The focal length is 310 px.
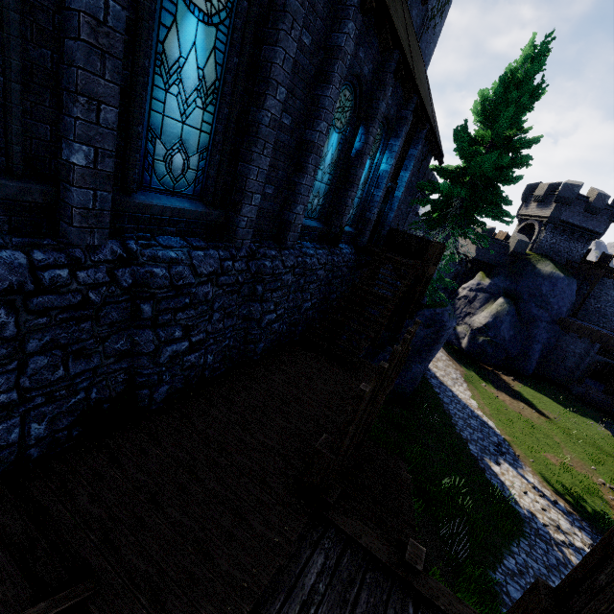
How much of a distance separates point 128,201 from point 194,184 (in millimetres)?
1408

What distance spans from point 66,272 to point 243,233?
328 cm

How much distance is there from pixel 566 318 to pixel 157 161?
35448 mm

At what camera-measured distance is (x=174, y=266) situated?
205 inches

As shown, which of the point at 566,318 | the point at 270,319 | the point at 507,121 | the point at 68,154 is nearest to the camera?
the point at 68,154

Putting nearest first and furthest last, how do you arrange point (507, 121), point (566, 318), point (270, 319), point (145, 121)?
point (145, 121) < point (270, 319) < point (507, 121) < point (566, 318)

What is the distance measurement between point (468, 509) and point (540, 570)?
2482 mm

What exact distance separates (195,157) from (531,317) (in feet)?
109

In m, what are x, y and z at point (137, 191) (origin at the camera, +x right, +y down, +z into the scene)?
(-2.61, -1.78, 4.73)

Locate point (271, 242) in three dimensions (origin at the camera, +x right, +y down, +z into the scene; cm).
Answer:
(-94, -170, 806)

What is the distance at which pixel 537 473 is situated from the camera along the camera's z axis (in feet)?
51.7

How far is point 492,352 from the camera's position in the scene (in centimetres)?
2839

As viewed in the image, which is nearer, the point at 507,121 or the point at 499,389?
the point at 507,121

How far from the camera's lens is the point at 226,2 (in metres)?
4.69

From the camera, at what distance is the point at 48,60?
10.8 feet

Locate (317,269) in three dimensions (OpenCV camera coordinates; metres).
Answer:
(0.32, -1.22, 9.84)

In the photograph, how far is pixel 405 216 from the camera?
19.2 meters

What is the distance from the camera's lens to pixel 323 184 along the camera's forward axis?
939 centimetres

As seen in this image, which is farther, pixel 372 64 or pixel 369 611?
pixel 372 64

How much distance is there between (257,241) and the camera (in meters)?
7.61

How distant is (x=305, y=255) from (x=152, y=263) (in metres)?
5.06

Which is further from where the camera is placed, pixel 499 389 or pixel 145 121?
pixel 499 389

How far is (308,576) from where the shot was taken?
396 centimetres
